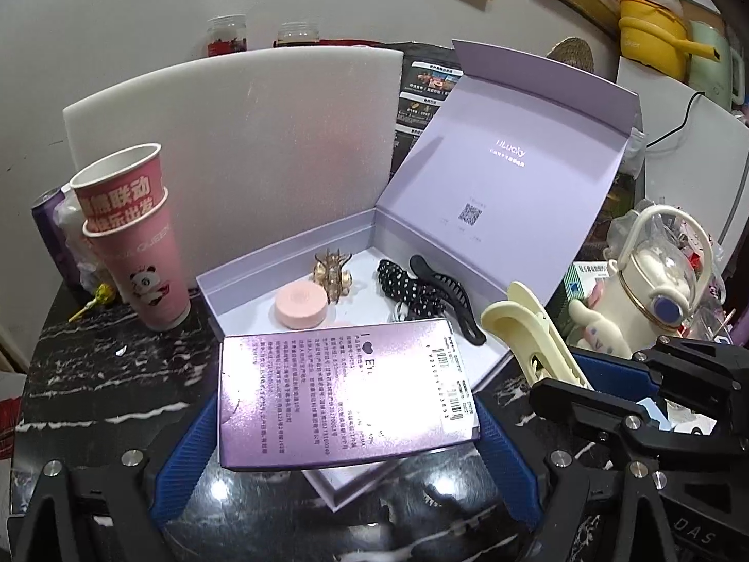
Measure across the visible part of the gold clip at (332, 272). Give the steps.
Actual size ~ 5.4 cm
Edges: (332, 251), (332, 303)
Size in pixels = 303 - 251 = 52 px
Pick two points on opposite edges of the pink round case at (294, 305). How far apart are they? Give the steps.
Actual size ~ 5.2 cm
Edges: (274, 310), (328, 298)
Size in pixels = sqrt((328 - 274)**2 + (310 - 298)**2) = 55 px
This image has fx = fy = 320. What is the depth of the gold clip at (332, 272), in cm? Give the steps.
Distance = focal length * actual size / size in pixels = 320 * 5.4 / 52 = 33.2 cm
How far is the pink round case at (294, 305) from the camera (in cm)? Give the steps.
Distance = focal length * actual size / size in pixels = 320 * 5.2 / 55 = 30.3 cm
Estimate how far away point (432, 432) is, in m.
0.097
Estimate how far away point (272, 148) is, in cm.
27.5
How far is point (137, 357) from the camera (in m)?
0.270
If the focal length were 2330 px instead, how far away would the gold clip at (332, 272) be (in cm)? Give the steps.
Distance = focal length * actual size / size in pixels = 2330 * 5.4 / 52 = 242.0 cm
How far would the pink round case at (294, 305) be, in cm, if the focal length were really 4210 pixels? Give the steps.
Distance = focal length * actual size / size in pixels = 4210 * 5.2 / 55 = 398.0 cm
